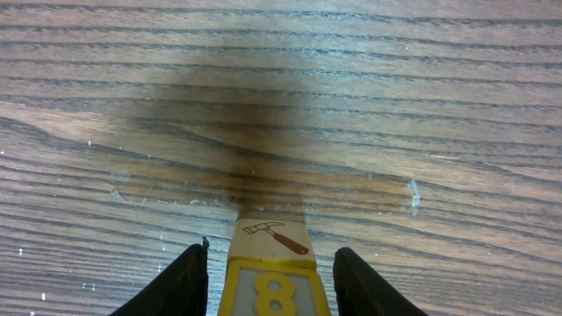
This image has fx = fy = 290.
Query: What side-to-side motion aligns the claw with the yellow cube at (270, 290)? [centimeters] Reply in plain English.
Result: The lateral move that lines the hand up with the yellow cube at (270, 290) is 0.2 cm left.
